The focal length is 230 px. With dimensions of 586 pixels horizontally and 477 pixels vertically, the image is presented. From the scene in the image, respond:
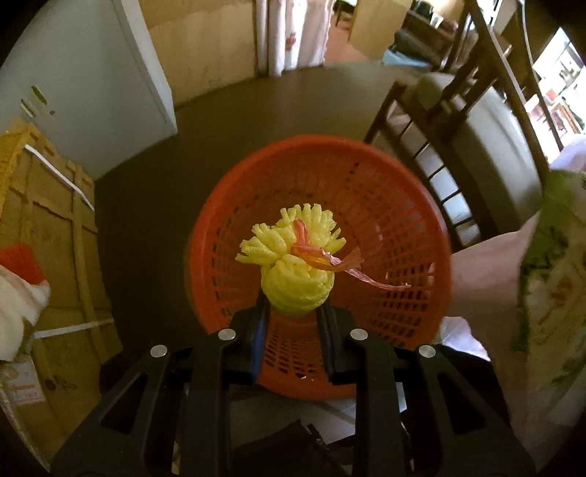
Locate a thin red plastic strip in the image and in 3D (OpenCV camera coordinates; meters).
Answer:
(322,259), at (0.013, 0.011, 0.100)

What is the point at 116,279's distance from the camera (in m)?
0.630

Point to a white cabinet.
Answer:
[91,84]

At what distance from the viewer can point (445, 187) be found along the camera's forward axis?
47.3 centimetres

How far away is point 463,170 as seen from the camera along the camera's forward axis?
0.384 metres

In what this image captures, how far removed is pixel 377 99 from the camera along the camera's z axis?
1089 mm

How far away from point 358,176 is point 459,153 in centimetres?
38.2

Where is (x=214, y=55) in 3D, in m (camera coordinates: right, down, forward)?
(-0.416, -0.940, 0.857)

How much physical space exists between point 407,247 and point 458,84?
15.04 inches

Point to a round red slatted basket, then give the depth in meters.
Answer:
(388,234), 0.216 meters

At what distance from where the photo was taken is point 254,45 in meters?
0.902

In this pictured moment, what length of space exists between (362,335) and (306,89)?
51.00 inches

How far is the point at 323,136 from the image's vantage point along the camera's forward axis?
0.174 meters

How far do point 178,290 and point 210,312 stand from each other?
24.51 inches

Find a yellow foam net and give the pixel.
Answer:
[293,257]

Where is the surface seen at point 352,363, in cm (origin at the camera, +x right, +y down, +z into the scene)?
(2.0, 4.5, 6.7)

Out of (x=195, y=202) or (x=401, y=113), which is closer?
(x=401, y=113)

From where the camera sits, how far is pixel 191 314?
63.2cm

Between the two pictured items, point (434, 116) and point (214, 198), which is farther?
point (434, 116)

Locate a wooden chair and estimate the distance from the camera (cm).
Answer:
[450,146], 39.2 cm

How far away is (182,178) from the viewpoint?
2.537 feet

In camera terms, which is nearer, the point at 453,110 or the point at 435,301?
the point at 435,301
